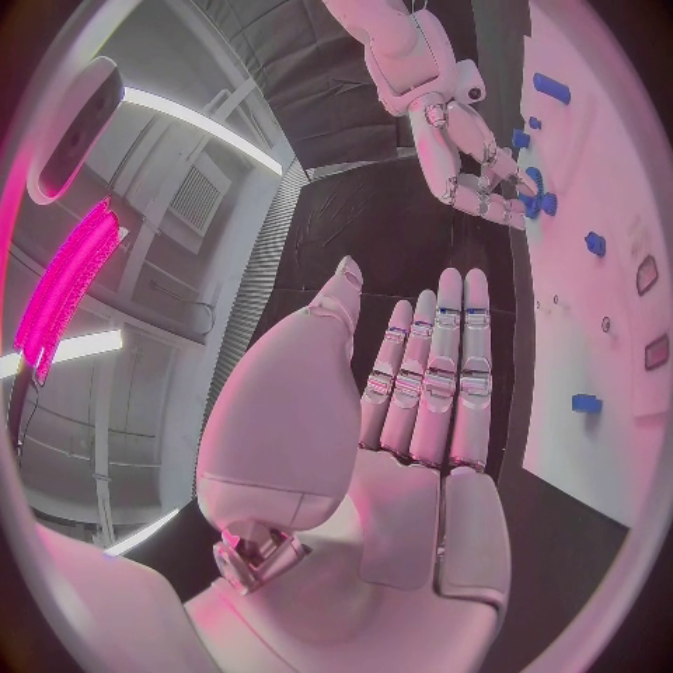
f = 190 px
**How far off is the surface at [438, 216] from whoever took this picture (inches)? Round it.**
Around 29 inches.

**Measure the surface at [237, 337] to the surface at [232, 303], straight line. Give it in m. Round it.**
It comes to 0.31 metres.

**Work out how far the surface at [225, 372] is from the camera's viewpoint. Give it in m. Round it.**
Looks like 1.25 metres.

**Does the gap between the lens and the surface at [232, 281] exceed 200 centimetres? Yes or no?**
No.

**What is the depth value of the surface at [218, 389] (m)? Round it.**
About 1.24 metres from the camera.

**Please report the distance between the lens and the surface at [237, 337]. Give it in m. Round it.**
It's roughly 1.28 metres from the lens.

